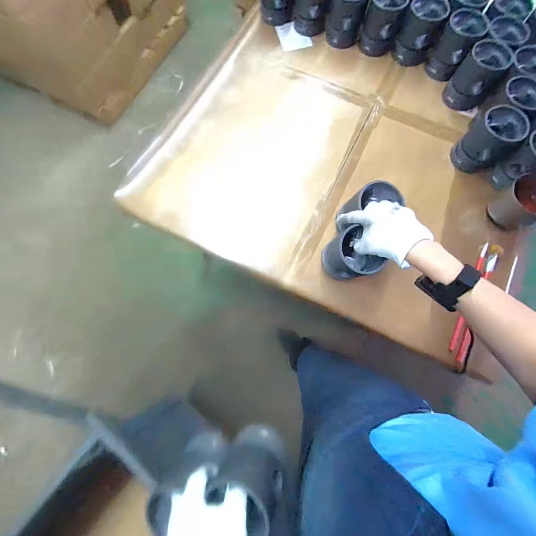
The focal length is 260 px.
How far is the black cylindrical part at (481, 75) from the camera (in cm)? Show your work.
Edge pixels: (502, 43), (453, 109)
True size ≈ 20.9 cm
Size in the image = √((502 − 453)² + (109 − 43)²) = 82 px
Distance from the camera = focal length × true size ÷ size in the image = 260 × 20.9 ÷ 82 = 66.3 cm
